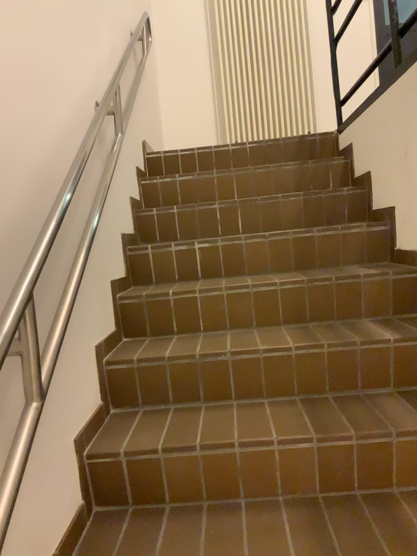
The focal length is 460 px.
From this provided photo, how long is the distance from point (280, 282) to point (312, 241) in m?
0.35

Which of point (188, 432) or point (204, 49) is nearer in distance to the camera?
point (188, 432)

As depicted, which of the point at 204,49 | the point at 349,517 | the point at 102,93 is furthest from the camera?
the point at 204,49

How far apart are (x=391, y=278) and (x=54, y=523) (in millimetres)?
1378

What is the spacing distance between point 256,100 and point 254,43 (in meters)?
0.45

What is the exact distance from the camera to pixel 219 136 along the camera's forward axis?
3990 millimetres

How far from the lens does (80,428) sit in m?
1.29

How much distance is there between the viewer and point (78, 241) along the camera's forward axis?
1.37m

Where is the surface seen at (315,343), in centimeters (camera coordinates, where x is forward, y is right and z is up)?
(153, 35, -24)

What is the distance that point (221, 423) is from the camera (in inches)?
53.2

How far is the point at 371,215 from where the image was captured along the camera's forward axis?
2164mm

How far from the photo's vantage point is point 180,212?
237 centimetres

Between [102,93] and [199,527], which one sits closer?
[199,527]

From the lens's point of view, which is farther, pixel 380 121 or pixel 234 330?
pixel 380 121

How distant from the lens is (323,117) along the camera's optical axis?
3.88 m

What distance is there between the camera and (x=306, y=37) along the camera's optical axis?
374cm

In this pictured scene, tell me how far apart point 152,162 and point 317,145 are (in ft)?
3.34

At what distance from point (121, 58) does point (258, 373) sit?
5.91ft

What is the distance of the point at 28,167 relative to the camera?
1102mm

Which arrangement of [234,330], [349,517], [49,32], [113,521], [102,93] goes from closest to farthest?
[349,517]
[113,521]
[49,32]
[234,330]
[102,93]

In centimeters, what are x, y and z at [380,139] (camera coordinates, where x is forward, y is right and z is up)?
(202, 75, 58)

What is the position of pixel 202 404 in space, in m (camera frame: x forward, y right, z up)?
(1.53, -0.02, -0.44)

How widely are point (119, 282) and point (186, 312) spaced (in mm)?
309
